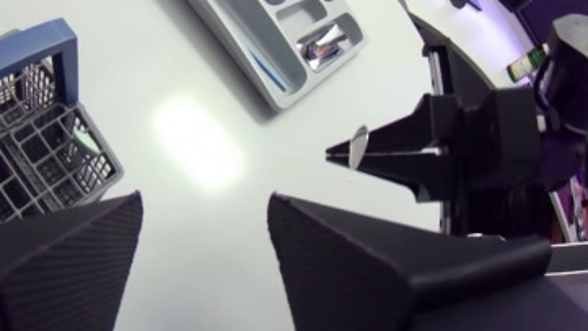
Relative to the camera, the surface at (x=100, y=139) sits at a depth of 23.2cm.
The camera's distance to the surface at (x=155, y=106) comes out to 39.3cm.
The camera's distance to the surface at (x=191, y=142) comes out to 40.7cm.
The surface at (x=289, y=119) sits 50.4cm from the camera.
Seen from the camera, the surface at (x=321, y=124) lies at a depth of 53.8cm.
